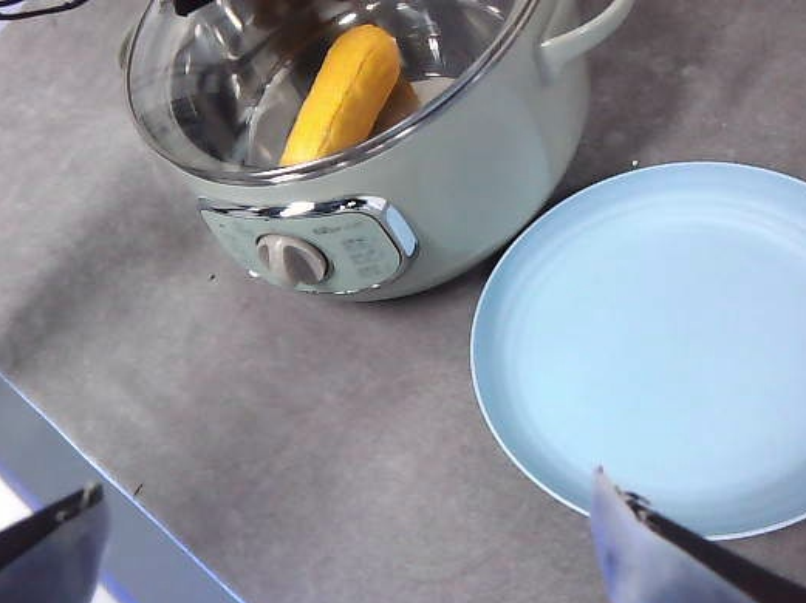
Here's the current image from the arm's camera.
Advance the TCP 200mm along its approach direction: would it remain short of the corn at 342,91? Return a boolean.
true
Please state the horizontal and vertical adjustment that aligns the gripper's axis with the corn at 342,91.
left: 7mm, then up: 76mm
